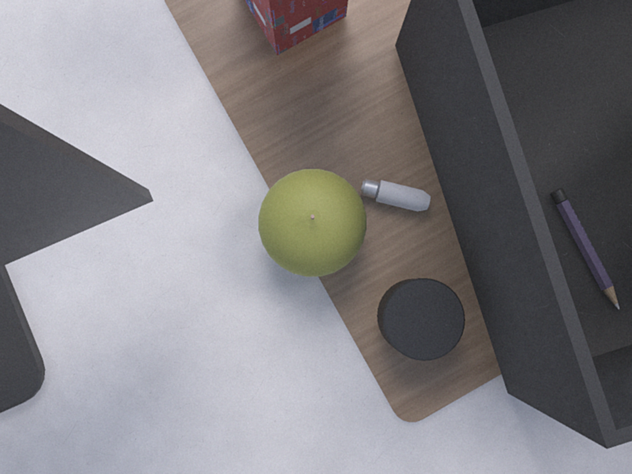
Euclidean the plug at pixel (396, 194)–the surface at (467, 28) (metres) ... 0.170
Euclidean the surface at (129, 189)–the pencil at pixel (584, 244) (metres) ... 0.355
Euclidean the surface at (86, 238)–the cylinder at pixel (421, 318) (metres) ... 0.277
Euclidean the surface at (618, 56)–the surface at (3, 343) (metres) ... 0.552
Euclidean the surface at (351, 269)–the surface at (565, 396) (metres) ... 0.194
